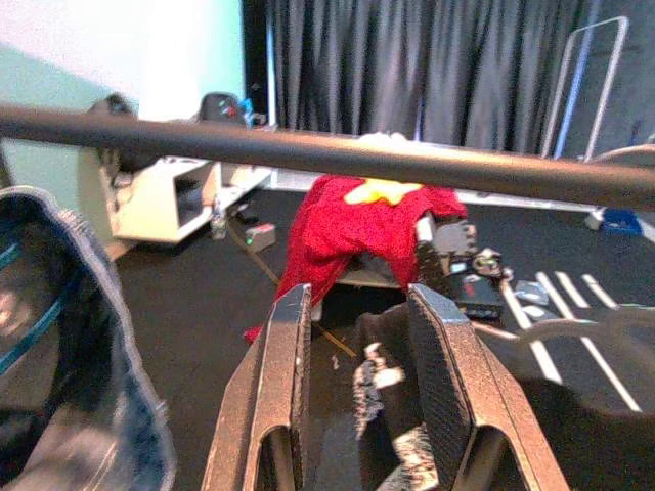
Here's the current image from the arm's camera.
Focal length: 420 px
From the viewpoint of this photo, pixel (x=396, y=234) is 119.2 centimetres away.
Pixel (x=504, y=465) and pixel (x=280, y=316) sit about 4.9 centimetres from each other.
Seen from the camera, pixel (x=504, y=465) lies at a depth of 6.7 centimetres.
